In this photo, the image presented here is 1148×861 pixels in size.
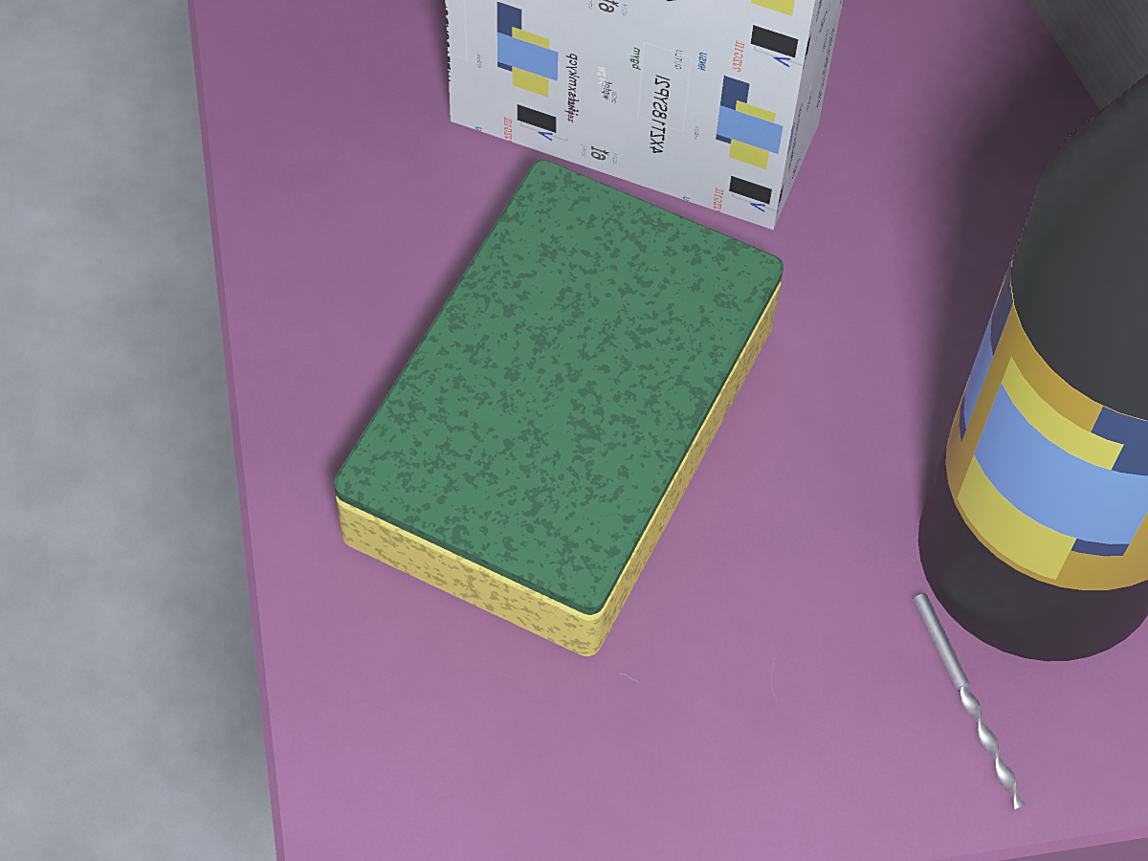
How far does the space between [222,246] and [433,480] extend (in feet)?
0.35

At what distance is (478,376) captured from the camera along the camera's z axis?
518mm

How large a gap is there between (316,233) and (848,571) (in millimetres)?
166

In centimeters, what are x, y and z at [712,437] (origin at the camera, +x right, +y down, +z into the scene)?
(3.4, 0.2, 54.2)

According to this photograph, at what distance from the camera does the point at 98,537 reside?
126.5cm

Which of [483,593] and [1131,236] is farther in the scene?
[483,593]

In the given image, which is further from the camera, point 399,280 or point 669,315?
point 399,280

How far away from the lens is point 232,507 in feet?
4.19

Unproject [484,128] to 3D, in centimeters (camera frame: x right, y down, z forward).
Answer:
(-2.4, -8.1, 58.8)

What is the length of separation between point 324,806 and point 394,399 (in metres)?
0.10

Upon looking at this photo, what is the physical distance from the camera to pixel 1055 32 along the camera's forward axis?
60.9 centimetres

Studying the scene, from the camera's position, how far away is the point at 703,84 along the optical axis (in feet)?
1.76

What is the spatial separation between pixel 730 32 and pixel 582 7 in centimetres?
3.8

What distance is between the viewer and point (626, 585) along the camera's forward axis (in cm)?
51.3

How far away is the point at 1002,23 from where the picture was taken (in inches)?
24.16

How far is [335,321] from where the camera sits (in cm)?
56.0
